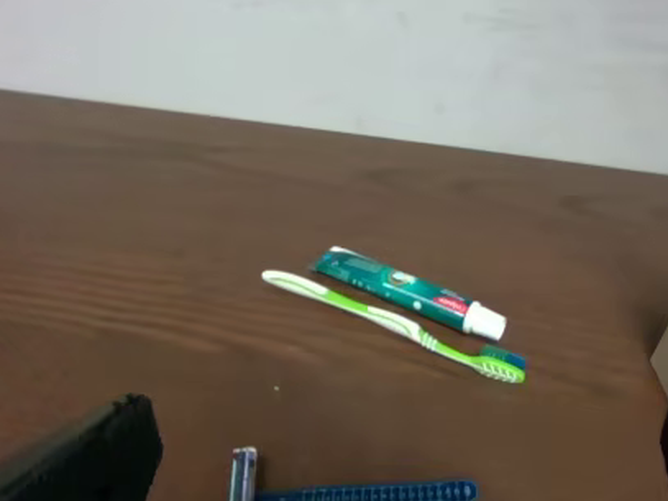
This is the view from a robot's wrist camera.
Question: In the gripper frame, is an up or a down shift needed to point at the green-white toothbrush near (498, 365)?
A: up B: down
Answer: B: down

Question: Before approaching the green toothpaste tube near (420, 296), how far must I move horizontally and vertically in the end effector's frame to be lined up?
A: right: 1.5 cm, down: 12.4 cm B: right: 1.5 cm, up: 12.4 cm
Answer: A: right: 1.5 cm, down: 12.4 cm

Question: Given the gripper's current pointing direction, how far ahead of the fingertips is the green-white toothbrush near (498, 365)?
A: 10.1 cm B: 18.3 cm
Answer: B: 18.3 cm

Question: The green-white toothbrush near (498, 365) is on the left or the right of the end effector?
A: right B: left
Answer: A: right

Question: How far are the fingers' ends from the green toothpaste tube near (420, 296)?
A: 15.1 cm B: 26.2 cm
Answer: B: 26.2 cm

